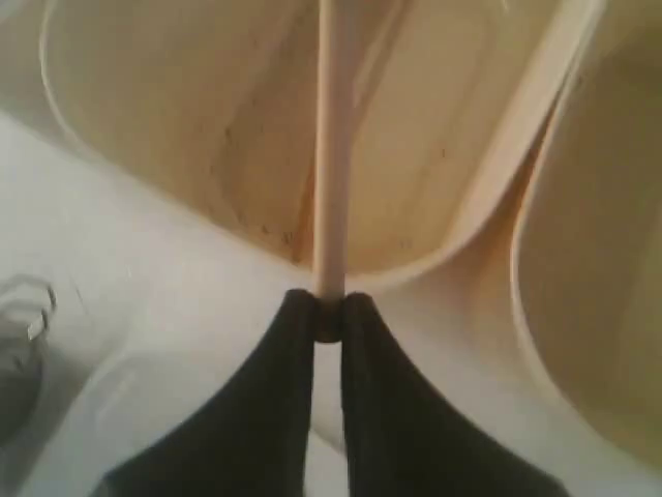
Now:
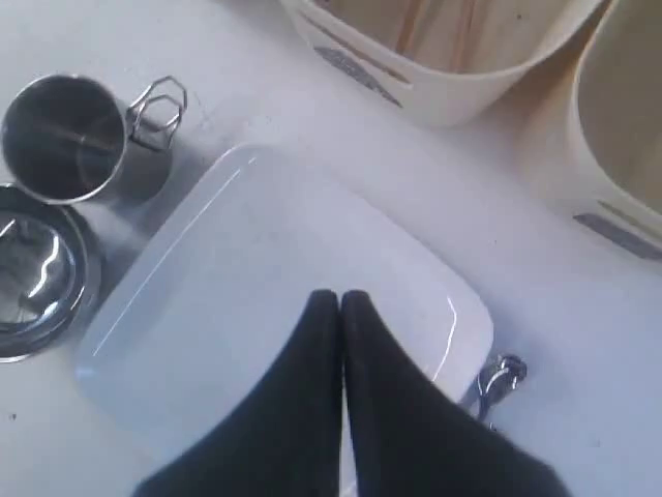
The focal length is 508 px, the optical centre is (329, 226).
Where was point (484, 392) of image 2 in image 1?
out of view
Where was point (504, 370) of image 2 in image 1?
out of view
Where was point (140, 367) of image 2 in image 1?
out of view
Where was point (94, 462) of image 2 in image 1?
out of view
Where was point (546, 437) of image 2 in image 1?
out of view
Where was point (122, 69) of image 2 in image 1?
out of view
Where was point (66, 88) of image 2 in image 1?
out of view
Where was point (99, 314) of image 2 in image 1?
out of view
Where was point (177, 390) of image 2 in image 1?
out of view
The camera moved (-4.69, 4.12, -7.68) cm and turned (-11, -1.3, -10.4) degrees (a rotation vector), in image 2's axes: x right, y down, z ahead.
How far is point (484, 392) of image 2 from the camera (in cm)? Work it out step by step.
Match in image 1: out of view, so can't triangulate
Estimated depth ≈ 35.9 cm
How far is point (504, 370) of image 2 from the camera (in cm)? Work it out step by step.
Match in image 1: out of view, so can't triangulate
Estimated depth ≈ 36.1 cm
